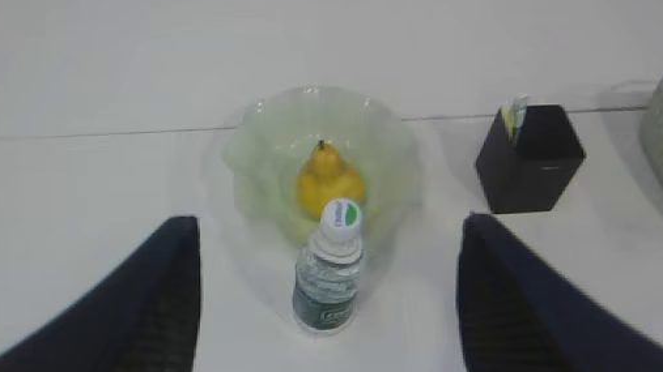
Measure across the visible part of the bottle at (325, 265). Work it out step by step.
Physical size ≈ 5.7 cm
Edge pixels: (296, 260), (359, 271)
Size in the image = √((359 - 296)² + (271 - 260)²) = 64 px
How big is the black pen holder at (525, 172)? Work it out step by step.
Physical size ≈ 12.9 cm
Edge pixels: (475, 163), (584, 155)
Size in the image = √((584 - 475)² + (163 - 155)²) = 109 px
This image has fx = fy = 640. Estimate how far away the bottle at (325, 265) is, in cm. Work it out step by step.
Depth = focal length × physical size / size in the image = 640 × 5.7 / 64 = 57.0 cm
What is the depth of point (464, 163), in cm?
78.2
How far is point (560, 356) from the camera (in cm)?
7.5
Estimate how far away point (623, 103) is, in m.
0.870
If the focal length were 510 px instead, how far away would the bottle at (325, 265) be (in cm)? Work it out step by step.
Depth = focal length × physical size / size in the image = 510 × 5.7 / 64 = 45.4 cm
